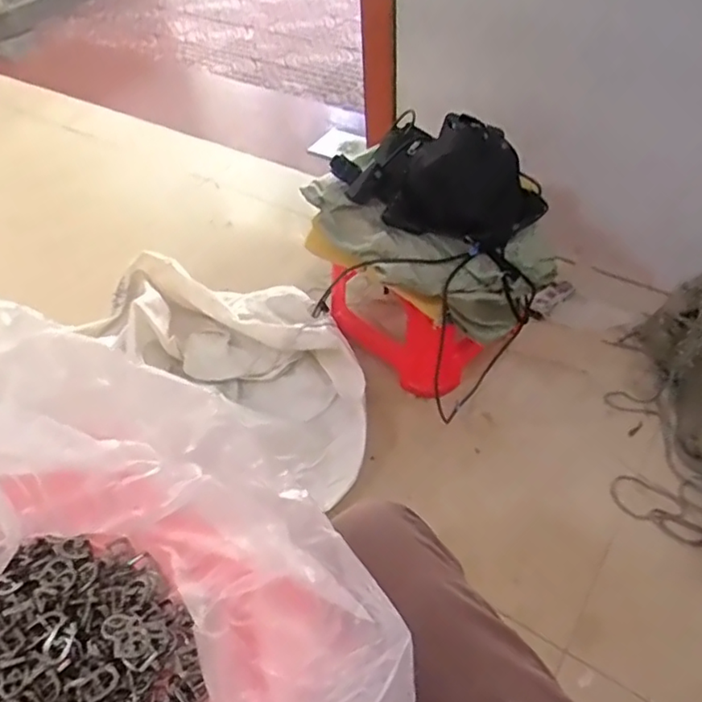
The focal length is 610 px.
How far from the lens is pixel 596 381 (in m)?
1.14

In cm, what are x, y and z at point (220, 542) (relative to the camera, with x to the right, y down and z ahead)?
(-8.5, 12.5, 39.5)

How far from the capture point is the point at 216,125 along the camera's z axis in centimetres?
210.8

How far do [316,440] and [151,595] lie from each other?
2.022 ft

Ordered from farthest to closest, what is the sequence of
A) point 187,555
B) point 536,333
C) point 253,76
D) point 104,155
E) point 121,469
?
point 253,76 > point 104,155 > point 536,333 > point 187,555 > point 121,469

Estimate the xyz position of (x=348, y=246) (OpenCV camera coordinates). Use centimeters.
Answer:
(-0.4, -16.1, 93.4)

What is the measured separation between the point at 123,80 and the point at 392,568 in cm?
226.0

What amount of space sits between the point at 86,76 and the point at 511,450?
2128mm

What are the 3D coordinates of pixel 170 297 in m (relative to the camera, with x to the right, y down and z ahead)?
(-0.370, -0.110, 1.243)

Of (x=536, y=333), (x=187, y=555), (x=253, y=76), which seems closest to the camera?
(x=187, y=555)

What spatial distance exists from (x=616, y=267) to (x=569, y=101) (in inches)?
18.47

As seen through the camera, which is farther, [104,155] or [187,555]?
[104,155]

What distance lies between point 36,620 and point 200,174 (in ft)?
4.49

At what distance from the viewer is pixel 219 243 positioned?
1.44m

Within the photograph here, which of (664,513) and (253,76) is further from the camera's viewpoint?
(253,76)

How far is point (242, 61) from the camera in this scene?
7.069 ft

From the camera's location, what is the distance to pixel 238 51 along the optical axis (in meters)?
2.21

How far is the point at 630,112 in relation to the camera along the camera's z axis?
86.1 cm

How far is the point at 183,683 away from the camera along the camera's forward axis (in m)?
0.36

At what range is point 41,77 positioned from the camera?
2.28m

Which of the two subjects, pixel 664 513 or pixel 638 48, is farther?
pixel 664 513

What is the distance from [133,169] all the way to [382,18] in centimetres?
81.9

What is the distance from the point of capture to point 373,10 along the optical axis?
1.21 metres
